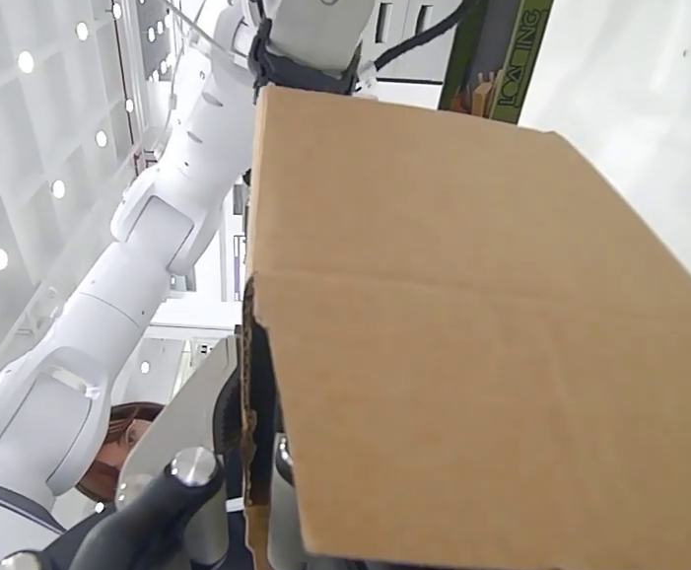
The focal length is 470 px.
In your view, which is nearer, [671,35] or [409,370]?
[409,370]

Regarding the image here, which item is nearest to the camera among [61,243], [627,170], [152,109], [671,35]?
[671,35]

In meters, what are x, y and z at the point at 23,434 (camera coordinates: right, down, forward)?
(-0.298, 0.136, 0.384)

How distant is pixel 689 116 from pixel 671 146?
0.021 m

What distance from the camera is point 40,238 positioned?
4.547 m

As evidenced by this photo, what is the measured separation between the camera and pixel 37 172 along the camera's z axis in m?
4.444

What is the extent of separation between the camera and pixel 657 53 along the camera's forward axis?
34.9cm

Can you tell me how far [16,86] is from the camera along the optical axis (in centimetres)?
410.6

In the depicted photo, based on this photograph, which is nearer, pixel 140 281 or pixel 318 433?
pixel 318 433

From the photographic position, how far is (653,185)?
352 millimetres

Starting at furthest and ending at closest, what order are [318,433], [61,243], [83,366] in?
[61,243], [83,366], [318,433]

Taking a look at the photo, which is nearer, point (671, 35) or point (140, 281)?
point (671, 35)

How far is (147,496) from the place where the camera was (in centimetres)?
7.3

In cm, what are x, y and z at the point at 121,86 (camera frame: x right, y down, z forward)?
(-277.1, -249.6, 565.9)

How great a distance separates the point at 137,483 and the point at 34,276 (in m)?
5.395

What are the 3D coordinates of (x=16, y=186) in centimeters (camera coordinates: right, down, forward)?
(-317.3, -98.7, 418.0)

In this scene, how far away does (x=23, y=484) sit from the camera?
0.363 meters

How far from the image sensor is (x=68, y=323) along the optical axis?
0.439 metres

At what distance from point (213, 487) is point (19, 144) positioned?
17.514 ft

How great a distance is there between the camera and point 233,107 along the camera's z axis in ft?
1.276

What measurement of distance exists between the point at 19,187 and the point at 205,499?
5.307 m

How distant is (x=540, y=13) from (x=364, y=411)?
0.931 m

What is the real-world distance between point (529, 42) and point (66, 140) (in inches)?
209.21
